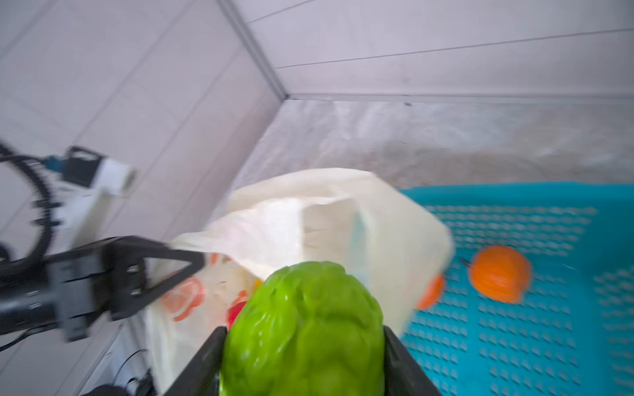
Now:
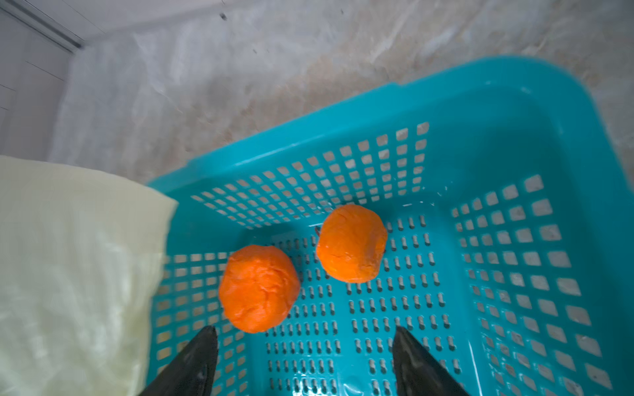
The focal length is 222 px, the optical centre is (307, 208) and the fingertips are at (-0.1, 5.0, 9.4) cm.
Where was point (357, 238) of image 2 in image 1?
[514, 267]
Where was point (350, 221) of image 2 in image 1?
[508, 255]
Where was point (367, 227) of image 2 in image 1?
[522, 264]
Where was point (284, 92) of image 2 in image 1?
[448, 162]
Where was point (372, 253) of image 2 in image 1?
[520, 284]
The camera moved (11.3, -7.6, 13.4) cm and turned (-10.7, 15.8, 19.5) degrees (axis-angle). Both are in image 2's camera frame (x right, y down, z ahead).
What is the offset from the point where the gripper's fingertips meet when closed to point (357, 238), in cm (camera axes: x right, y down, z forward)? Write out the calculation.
Match in image 1: (514, 267)
Lens distortion: small, but non-square pixels can throw off triangulation
Depth ≈ 15.8 cm
Right of the camera = (x - centre x) × depth / focal length = (357 - 307) × 15.8 / 222 = 3.6 cm
Down from the camera = (y - centre y) × depth / focal length = (238 - 208) × 15.8 / 222 = 2.1 cm
Offset = (right, down, depth) - fingertips = (3.6, 2.1, 15.8) - (-0.1, 5.0, 9.4) = (3.7, -2.9, 6.4) cm
Would closing now pinch that exact spot? no
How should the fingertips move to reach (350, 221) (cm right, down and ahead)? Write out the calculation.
Match in image 1: (508, 255)
Lens distortion: small
Without the rotation = (508, 255) rotated by (10.7, -15.8, -19.5) degrees = (415, 161)
Shift in x = 415 - 350 = 65 px
Pixels from centre = 415 - 307 = 108 px
Depth = (focal length × move right - pixels from centre × move ahead) / shift = (222 × 11.3 - 108 × 13.4) / 65 = (2508.6 - 1447.2) / 65 = 1061.4 / 65 = 16.3 cm
Right of the camera = (x - centre x) × depth / focal length = (350 - 307) × 16.3 / 222 = 3.2 cm
Down from the camera = (y - centre y) × depth / focal length = (221 - 208) × 16.3 / 222 = 1.0 cm
Offset = (right, down, depth) - fingertips = (3.2, 1.0, 16.3) - (-0.1, 5.0, 9.4) = (3.3, -4.0, 6.9) cm
Would closing now pinch that exact spot? no
